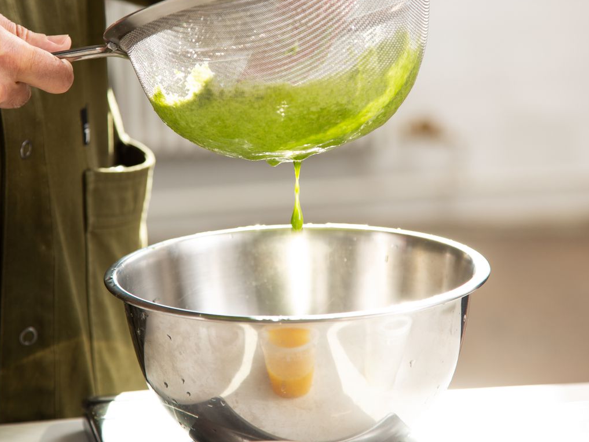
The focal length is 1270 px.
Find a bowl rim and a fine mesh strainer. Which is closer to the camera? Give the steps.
Bowl rim: pixel (319, 317), depth ≈ 69.7 cm
Fine mesh strainer: pixel (283, 54), depth ≈ 82.2 cm
Depths: 69.7 < 82.2
Closer: bowl rim
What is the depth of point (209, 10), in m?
0.799
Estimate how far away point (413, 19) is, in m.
0.857
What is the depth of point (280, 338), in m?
0.710
